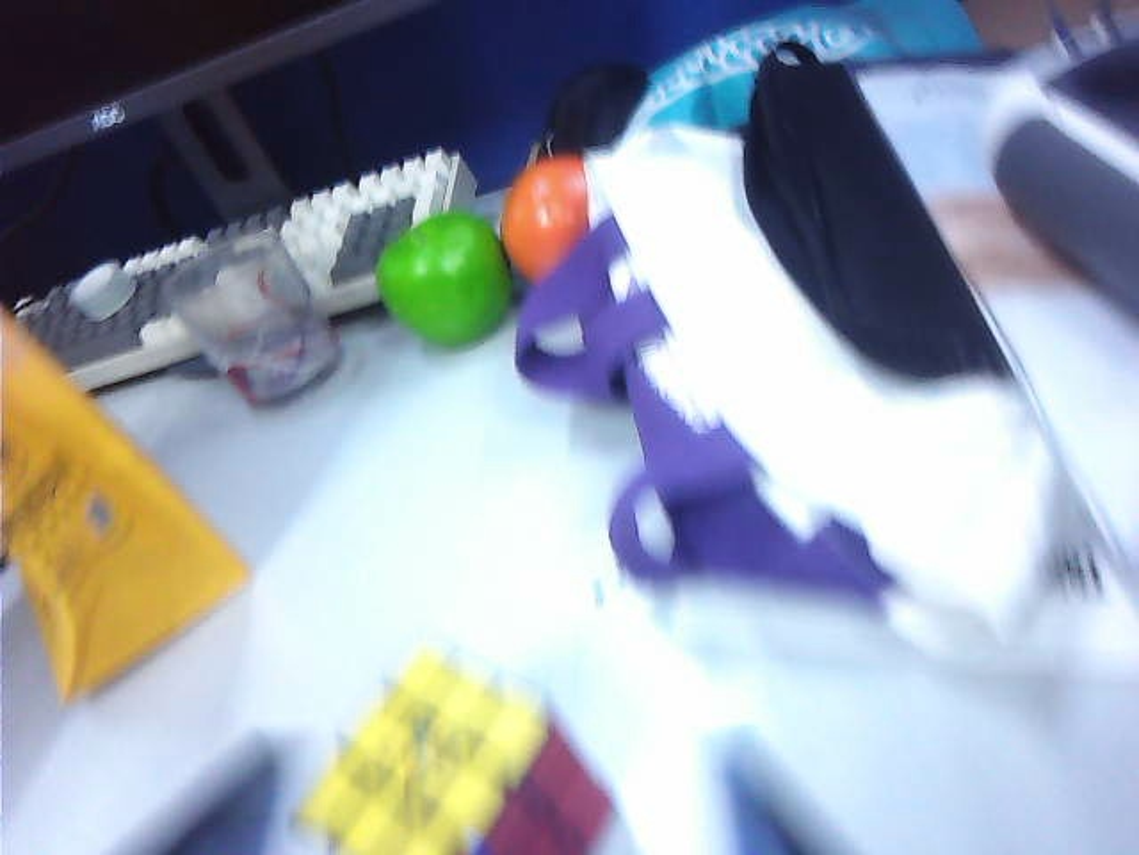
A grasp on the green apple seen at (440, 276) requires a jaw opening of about 7.6 centimetres.
